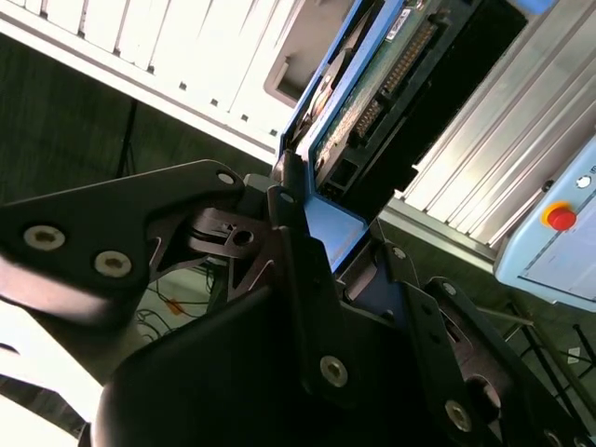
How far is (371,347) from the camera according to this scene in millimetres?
84

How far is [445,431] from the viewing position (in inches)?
2.62

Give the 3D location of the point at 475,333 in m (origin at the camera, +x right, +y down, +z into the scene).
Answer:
(0.052, 0.033, 0.107)

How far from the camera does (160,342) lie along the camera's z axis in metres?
0.063

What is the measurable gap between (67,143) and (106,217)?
4.996 ft

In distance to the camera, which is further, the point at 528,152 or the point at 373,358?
the point at 528,152

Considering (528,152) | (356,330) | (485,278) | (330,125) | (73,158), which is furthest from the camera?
(485,278)

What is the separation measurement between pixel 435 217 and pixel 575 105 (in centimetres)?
21.1

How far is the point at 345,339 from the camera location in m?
0.074

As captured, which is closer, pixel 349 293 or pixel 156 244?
pixel 156 244

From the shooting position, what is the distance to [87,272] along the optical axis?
0.213ft

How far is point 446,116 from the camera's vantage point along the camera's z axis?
119mm

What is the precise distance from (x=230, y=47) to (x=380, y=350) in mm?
408

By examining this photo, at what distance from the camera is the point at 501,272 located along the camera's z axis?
0.522 m

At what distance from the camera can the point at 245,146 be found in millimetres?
470

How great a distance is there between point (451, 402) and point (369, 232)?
0.234 ft

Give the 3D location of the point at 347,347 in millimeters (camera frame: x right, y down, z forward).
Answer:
(10, 25, 73)
